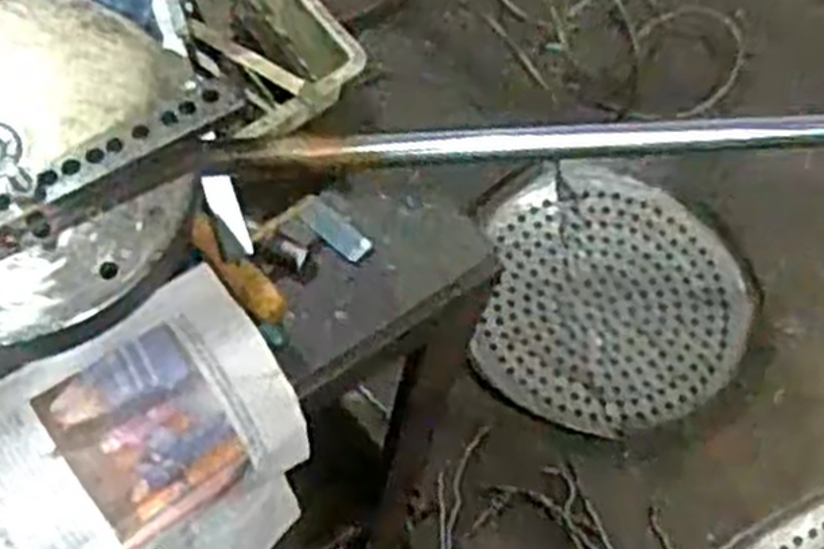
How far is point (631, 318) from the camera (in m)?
1.351
